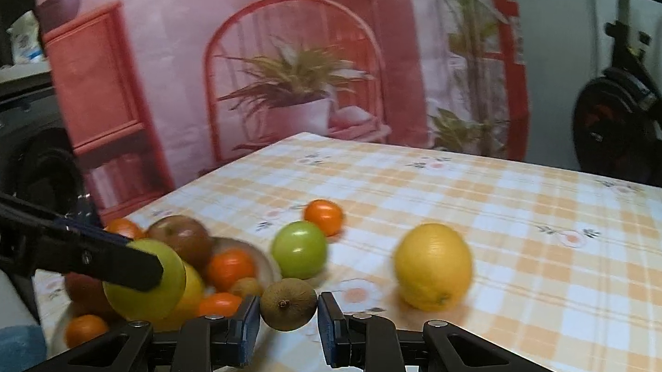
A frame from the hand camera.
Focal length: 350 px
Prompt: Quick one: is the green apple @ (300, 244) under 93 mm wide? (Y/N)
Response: Y

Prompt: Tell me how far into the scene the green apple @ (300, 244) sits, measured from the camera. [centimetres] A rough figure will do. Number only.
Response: 26

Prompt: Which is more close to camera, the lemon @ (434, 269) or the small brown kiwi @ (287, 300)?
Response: small brown kiwi

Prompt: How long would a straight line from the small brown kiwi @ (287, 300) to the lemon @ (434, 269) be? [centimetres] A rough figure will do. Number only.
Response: 10

